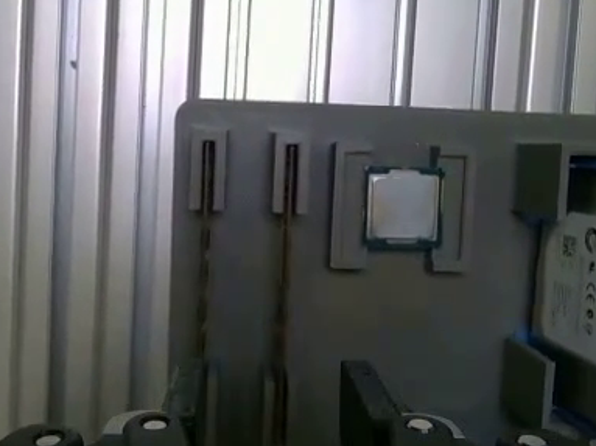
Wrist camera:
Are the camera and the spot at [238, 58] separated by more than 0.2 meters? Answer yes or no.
yes
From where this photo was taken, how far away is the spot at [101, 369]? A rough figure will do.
0.29 meters
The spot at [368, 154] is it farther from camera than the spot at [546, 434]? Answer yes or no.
yes
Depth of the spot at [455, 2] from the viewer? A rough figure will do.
0.29 meters
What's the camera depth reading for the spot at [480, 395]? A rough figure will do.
0.31 meters
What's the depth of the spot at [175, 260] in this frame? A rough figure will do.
0.28 meters
